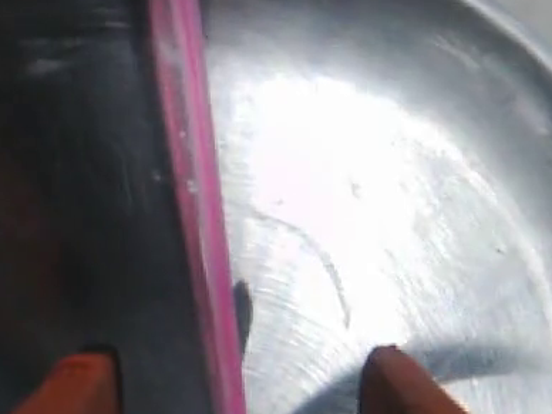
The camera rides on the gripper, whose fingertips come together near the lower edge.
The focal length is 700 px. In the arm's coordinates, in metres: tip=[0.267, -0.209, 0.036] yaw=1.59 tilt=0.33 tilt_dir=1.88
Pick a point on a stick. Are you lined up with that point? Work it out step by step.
Stick: pixel (191, 141)
Going straight down, the gripper lands at: (212, 339)
Gap right in the picture ≈ -0.003 m
Gap up in the picture ≈ 0.040 m
Picture right, in the arm's axes = (cos(yaw), sin(yaw)) = (cos(1.59), sin(1.59)) = (-0.019, 1.000)
Picture up, in the arm's axes = (-sin(yaw), cos(yaw)) = (-1.000, -0.019)
Move = gap right × picture right + gap up × picture up = -0.003 × (-0.019, 1.000) + 0.040 × (-1.000, -0.019) = (-0.040, -0.004) m
Goal = tip + move = (0.267, -0.209) + (-0.040, -0.004) = (0.227, -0.213) m
Length of the move = √((-0.040)² + (-0.004)²) = 0.040 m
Lined up (within 0.02 m)? 0.040 ≥ 0.02, so no
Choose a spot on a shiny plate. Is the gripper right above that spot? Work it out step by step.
Shiny plate: pixel (440, 228)
Going straight down, the gripper lands at: (212, 339)
Gap right in the picture ≈ 0.049 m
Gap up in the picture ≈ 0.020 m
Picture right, in the arm's axes = (cos(yaw), sin(yaw)) = (cos(1.59), sin(1.59)) = (-0.019, 1.000)
Picture up, in the arm's axes = (-sin(yaw), cos(yaw)) = (-1.000, -0.019)
Move = gap right × picture right + gap up × picture up = 0.049 × (-0.019, 1.000) + 0.020 × (-1.000, -0.019) = (-0.021, 0.049) m
Goal = tip + move = (0.267, -0.209) + (-0.021, 0.049) = (0.246, -0.160) m
Length of the move = √((-0.021)² + 0.049²) = 0.053 m
Lined up (within 0.02 m)? 0.053 ≥ 0.02, so no
